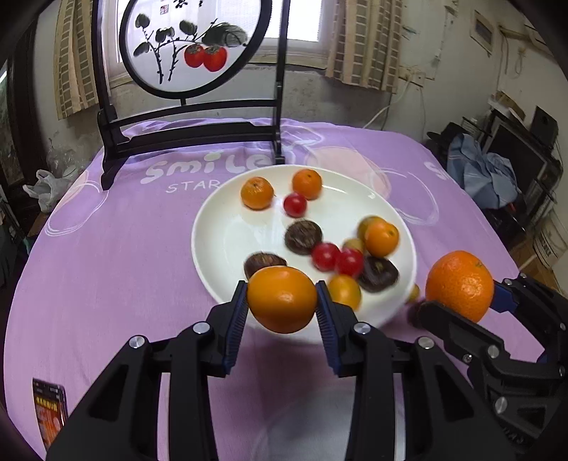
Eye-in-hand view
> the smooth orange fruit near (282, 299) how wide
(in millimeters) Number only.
36
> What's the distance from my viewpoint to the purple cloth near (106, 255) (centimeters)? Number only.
21.9
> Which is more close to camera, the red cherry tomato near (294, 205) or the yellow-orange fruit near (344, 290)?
yellow-orange fruit
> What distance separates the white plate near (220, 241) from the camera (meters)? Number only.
0.242
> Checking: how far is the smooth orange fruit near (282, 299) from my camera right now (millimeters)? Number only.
100
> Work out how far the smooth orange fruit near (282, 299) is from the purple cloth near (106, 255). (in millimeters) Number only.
258
